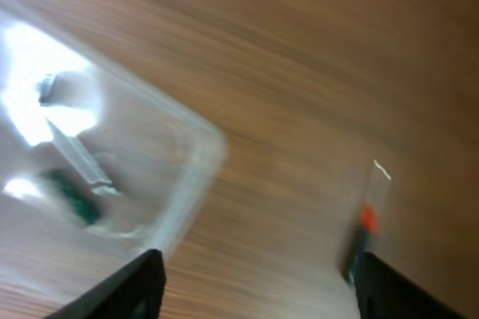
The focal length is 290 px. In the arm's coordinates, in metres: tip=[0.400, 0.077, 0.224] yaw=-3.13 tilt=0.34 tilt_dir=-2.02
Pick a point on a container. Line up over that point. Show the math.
Container: at (76, 120)
Going straight down, the gripper lands at: (227, 164)
Gap right in the picture ≈ -0.159 m
Gap up in the picture ≈ 0.047 m
Picture right, in the arm's axes = (cos(yaw), sin(yaw)) = (cos(-3.13), sin(-3.13)) = (-1.000, -0.012)
Picture up, in the arm's axes = (-sin(yaw), cos(yaw)) = (0.012, -1.000)
Move = gap right × picture right + gap up × picture up = -0.159 × (-1.000, -0.012) + 0.047 × (0.012, -1.000) = (0.160, -0.045) m
Goal = tip + move = (0.400, 0.077) + (0.160, -0.045) = (0.560, 0.032) m
Length of the move = √(0.160² + (-0.045)²) = 0.166 m
Lined up before moving (within 0.02 m)? 0.166 ≥ 0.02, so no
